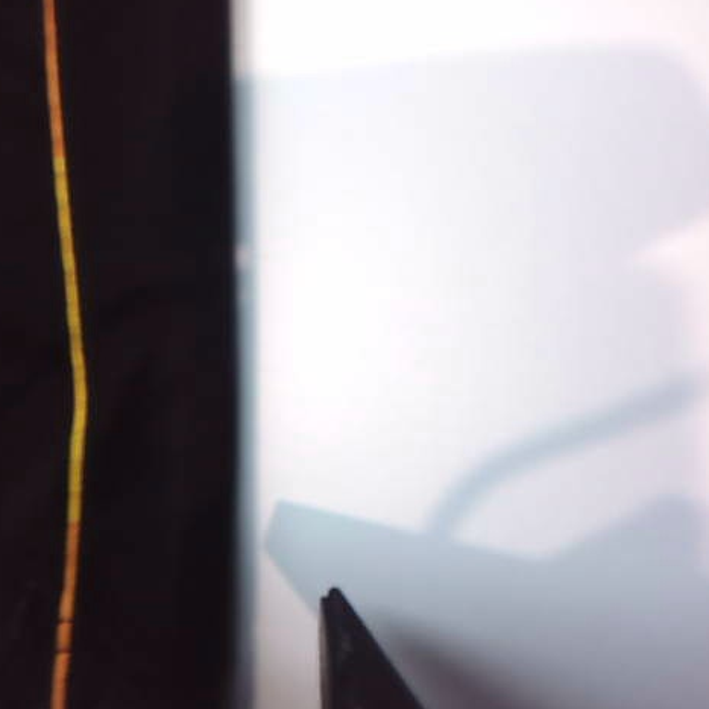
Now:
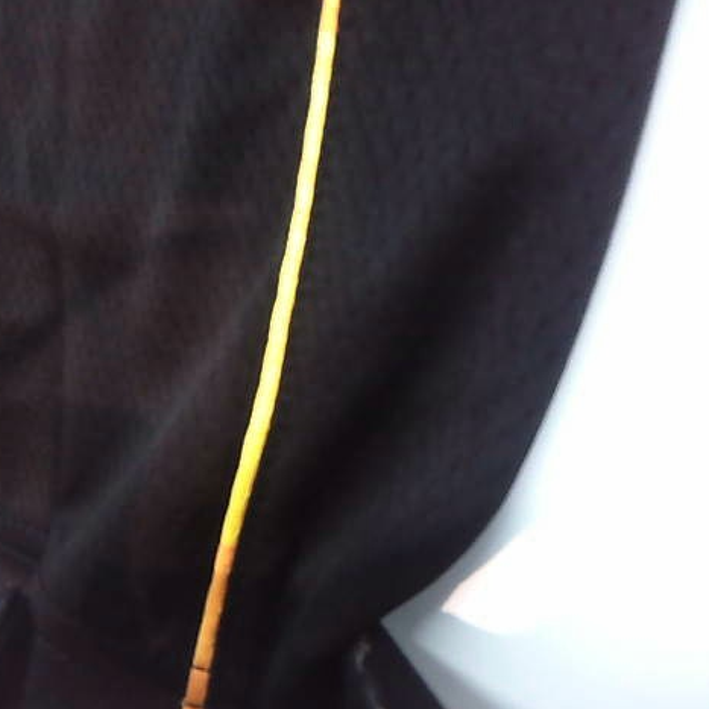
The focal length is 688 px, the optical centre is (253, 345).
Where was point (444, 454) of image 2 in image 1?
[200, 424]
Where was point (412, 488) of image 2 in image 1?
[185, 449]
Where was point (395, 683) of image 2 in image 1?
on the gripper
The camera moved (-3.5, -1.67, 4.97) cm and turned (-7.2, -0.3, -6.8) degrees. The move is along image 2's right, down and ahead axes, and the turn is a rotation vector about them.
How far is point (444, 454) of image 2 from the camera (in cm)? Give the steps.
Match in image 1: (200, 424)
Lens distortion: small
With the camera's turn undone = (200, 424) rotated by (7.2, 0.3, 6.8) degrees = (200, 331)
Disparity in x = 200 − 444 = -244 px
Pixels from centre = 200 − 253 = -53 px
Depth = (focal length × move right − pixels from centre × move ahead) ÷ disparity = (688 × (-3.5) − (-53) × 4.97) ÷ (-244) = (-2408 − (-263.41)) ÷ (-244) = -2144.59 ÷ (-244) = 8.8 cm
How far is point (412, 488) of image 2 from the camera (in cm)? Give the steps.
Match in image 1: (185, 449)
Lens distortion: small
With the camera's turn undone = (185, 449) rotated by (7.2, 0.3, 6.8) degrees = (183, 353)
Disparity in x = 183 − 412 = -229 px
Pixels from centre = 183 − 253 = -70 px
Depth = (focal length × move right − pixels from centre × move ahead) ÷ disparity = (688 × (-3.5) − (-70) × 4.97) ÷ (-229) = (-2408 − (-347.9)) ÷ (-229) = -2060.1 ÷ (-229) = 9.0 cm
